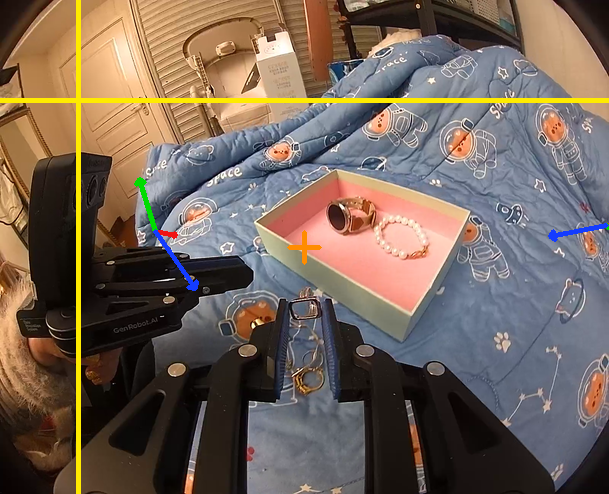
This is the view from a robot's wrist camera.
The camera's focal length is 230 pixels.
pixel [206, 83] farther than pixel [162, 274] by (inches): 34
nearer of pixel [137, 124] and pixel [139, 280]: pixel [139, 280]
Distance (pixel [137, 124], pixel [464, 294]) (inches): 93
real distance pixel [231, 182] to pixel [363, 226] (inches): 10
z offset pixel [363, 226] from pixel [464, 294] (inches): 4
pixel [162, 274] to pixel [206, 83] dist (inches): 53
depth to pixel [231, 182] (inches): 16
